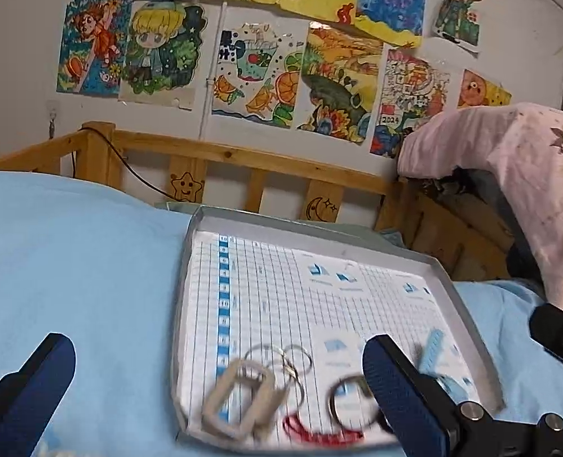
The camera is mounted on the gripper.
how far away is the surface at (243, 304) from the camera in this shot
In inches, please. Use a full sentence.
In camera coordinates, the surface at (243, 304) has a depth of 12.6 inches.

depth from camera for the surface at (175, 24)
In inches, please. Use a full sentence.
The surface at (175, 24) has a depth from the camera of 36.6 inches.

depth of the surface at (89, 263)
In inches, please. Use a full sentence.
The surface at (89, 263) appears at a camera distance of 10.4 inches.

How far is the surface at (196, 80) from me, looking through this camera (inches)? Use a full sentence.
In this image, the depth of the surface at (196, 80) is roughly 39.7 inches.

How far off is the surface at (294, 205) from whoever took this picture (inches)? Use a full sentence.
The surface at (294, 205) appears at a camera distance of 45.8 inches.

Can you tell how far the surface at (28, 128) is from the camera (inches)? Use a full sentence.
The depth of the surface at (28, 128) is 38.8 inches.

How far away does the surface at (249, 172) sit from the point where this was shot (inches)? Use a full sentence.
The distance between the lens and the surface at (249, 172) is 43.4 inches.

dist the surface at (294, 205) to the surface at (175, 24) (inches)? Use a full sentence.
distance from the surface at (294, 205) to the surface at (175, 24) is roughly 28.1 inches

